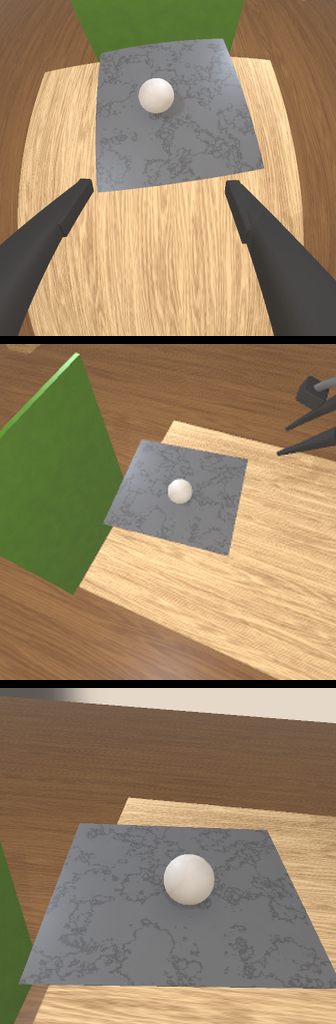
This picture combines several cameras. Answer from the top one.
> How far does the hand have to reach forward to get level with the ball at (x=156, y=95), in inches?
Close to 11.9 inches.
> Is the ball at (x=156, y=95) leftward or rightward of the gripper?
Left, I think.
